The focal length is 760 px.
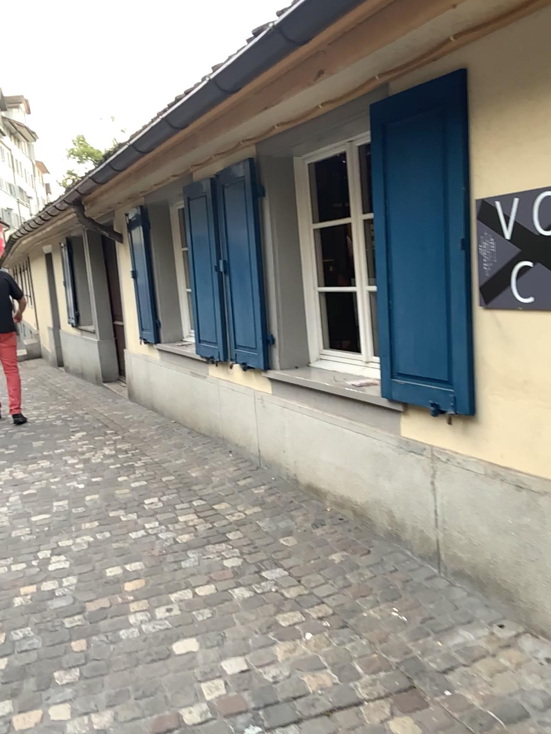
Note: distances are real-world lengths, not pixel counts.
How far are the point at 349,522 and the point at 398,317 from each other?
117 cm

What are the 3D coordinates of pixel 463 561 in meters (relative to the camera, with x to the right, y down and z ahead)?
(0.74, 0.77, 2.99)

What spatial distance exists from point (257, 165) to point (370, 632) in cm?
274

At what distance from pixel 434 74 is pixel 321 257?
1812 millimetres

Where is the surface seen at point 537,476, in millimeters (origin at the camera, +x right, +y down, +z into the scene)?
(873, 366, 2527)

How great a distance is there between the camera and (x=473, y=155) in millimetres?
2657

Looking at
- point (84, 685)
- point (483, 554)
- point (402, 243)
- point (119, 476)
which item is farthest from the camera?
point (119, 476)

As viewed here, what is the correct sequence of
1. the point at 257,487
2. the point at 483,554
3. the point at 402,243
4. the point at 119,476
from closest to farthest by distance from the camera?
the point at 483,554 < the point at 402,243 < the point at 257,487 < the point at 119,476

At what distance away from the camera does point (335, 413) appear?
3858 mm

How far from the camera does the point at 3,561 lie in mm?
3665

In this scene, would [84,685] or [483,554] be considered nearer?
[84,685]

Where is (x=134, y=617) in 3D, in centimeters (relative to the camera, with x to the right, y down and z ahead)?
(-55, 98, 298)

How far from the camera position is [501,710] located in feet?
7.45

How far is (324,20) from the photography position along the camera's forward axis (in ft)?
8.39

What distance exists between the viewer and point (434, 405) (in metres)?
2.98

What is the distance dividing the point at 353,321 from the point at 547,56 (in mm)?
2388

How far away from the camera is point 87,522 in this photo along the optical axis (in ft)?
13.5

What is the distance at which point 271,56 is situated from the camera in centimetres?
303

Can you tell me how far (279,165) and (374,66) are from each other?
1.50 meters

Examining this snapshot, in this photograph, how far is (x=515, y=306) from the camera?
2540 millimetres

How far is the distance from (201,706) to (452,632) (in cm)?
92

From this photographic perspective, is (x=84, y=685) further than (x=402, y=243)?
No

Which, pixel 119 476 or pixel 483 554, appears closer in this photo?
pixel 483 554
